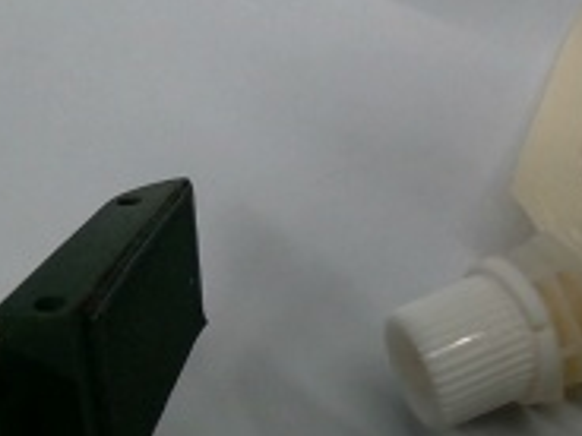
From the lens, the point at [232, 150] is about 13cm away.
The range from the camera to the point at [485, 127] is 12cm.
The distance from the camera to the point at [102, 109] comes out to 15cm.
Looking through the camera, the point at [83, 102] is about 15cm away.
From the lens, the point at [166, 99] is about 14cm away.
